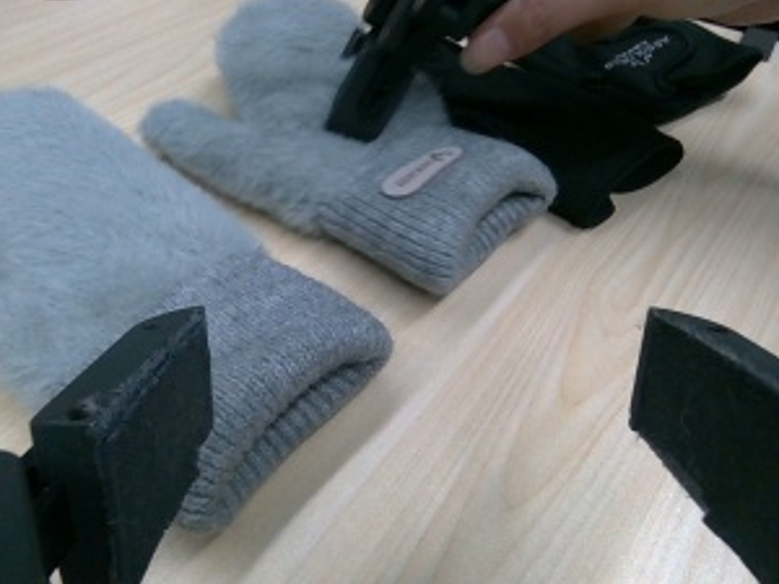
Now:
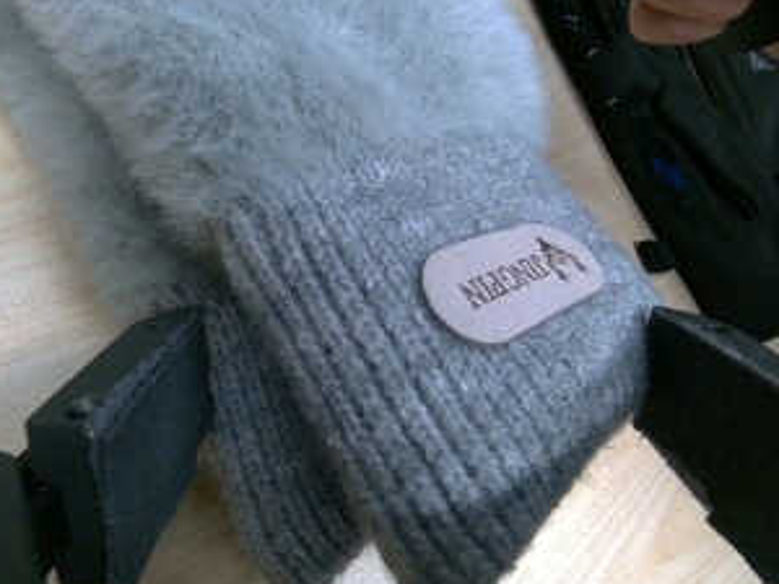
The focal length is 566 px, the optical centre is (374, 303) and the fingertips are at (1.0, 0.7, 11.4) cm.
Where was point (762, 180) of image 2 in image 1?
[567, 91]
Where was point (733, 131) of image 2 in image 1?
[531, 72]
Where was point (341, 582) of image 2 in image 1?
[277, 541]
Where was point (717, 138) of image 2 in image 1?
[517, 85]
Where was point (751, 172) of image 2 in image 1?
[554, 91]
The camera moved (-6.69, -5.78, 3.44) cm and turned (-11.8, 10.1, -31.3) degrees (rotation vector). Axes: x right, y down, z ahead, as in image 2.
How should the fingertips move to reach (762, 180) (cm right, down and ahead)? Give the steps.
Match in image 1: (567, 91)
Lens distortion: small
With the camera's turn undone = (567, 91) rotated by (11.8, -10.1, 31.3) degrees = (589, 82)
Disparity in x = 589 - 762 = -173 px
Pixels from centre = 589 - 374 = 215 px
Depth = (focal length * move right - pixels from centre * move ahead) / disparity = (566 * (-6.69) - 215 * 3.44) / (-173) = (-3786.54 - 739.6) / (-173) = -4526.14 / (-173) = 26.2 cm
Right of the camera ≈ 18.2 cm
Down from the camera ≈ -5.8 cm
Offset = (right, down, depth) - fingertips = (18.2, -5.8, 26.2) - (1.0, 0.7, 11.4) = (17.2, -6.5, 14.8) cm
Between the fingers? no
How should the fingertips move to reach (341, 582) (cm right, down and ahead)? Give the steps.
Match in image 1: (277, 541)
Lens distortion: small
With the camera's turn undone = (277, 541) rotated by (11.8, -10.1, 31.3) degrees = (100, 318)
Disparity in y = 318 - 582 = -264 px
Pixels from centre = 318 - 303 = 15 px
Depth = (focal length * move down - pixels from centre * move ahead) / disparity = (566 * (-5.78) - 15 * 3.44) / (-264) = (-3271.48 - 51.6) / (-264) = -3323.08 / (-264) = 12.6 cm
Right of the camera = (x - centre x) * depth / focal length = (341 - 374) * 12.6 / 566 = -0.7 cm
Down from the camera = (y - centre y) * depth / focal length = (582 - 303) * 12.6 / 566 = 6.2 cm
Offset = (right, down, depth) - fingertips = (-0.7, 6.2, 12.6) - (1.0, 0.7, 11.4) = (-1.7, 5.5, 1.2) cm
Between the fingers? no
